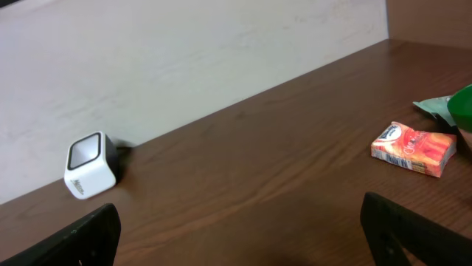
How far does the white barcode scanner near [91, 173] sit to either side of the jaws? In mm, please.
left 271

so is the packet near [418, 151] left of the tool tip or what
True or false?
False.

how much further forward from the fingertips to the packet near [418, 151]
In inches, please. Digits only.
6.6

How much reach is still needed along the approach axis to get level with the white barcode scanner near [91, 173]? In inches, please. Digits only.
11.9

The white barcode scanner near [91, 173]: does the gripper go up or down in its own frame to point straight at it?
down

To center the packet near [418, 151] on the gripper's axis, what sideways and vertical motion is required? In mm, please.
right 210 / down 61

